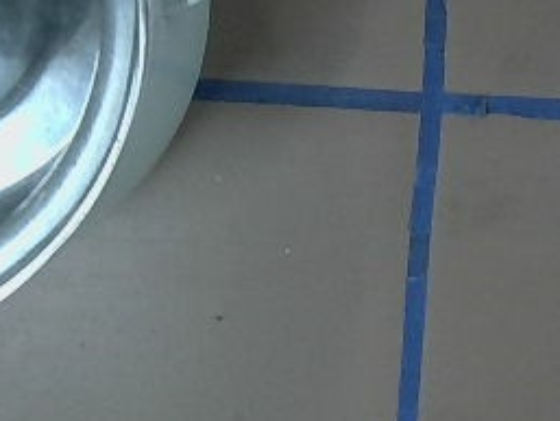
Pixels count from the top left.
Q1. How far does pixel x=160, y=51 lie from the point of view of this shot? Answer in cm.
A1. 34

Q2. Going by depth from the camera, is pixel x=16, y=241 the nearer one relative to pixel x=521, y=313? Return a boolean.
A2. true

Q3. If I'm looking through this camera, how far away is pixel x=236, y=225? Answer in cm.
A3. 48

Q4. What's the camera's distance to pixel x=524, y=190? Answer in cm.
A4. 46

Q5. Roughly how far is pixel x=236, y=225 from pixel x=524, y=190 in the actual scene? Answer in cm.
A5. 14

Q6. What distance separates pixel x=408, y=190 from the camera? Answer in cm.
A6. 47

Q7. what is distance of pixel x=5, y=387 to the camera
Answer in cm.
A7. 51

